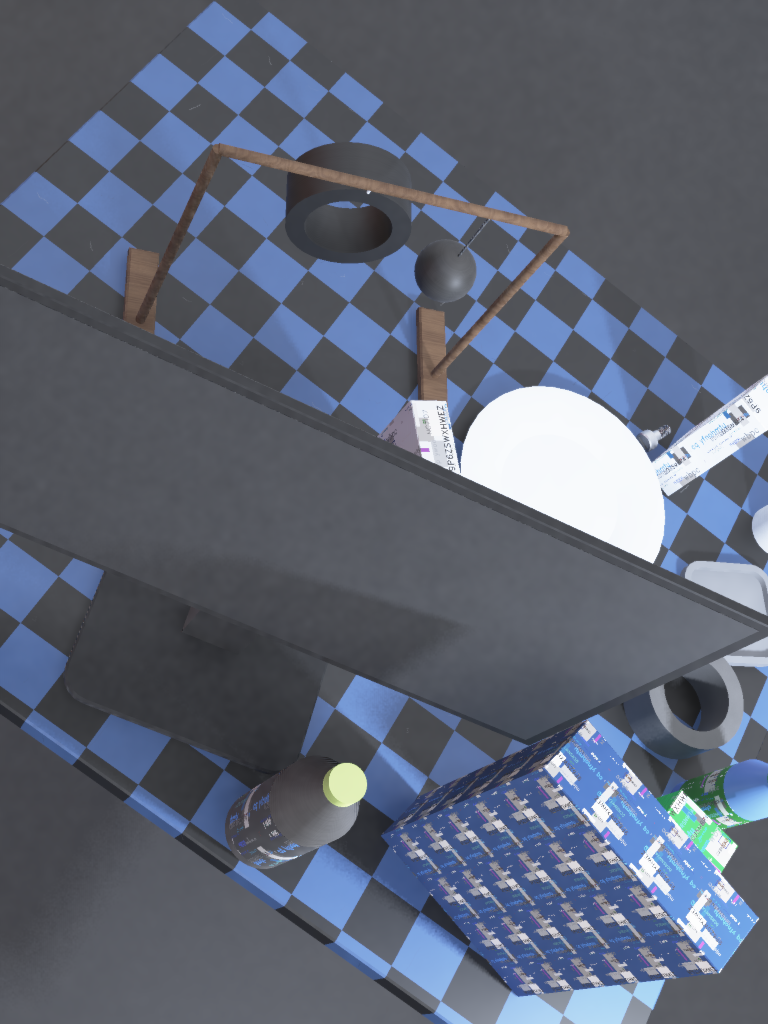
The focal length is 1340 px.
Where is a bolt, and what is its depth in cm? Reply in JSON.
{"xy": [652, 437], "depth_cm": 146.6}
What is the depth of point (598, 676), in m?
1.02
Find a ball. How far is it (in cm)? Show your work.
Location: (445, 271)
Edge pixels: (431, 298), (459, 243)
Apparent span = √((459 − 431)² + (298 − 243)²) = 62 px
Real span ≈ 5.5 cm
Depth = focal length × real span / apparent span = 1340 × 5.5 / 62 = 118.9 cm
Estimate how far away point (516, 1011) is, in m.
1.19
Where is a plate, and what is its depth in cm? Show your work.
Location: (568, 465)
Edge pixels: (478, 415), (662, 500)
Apparent span = √((662 − 478)² + (500 − 415)²) = 203 px
Real span ≈ 22.7 cm
Depth = focal length × real span / apparent span = 1340 × 22.7 / 203 = 149.8 cm
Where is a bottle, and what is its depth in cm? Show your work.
Location: (295, 811)
Edge pixels: (274, 775), (318, 846)
Apparent span = √((318 − 274)² + (846 − 775)²) = 84 px
Real span ≈ 6.6 cm
Depth = focal length × real span / apparent span = 1340 × 6.6 / 84 = 105.3 cm
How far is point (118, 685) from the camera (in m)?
1.15
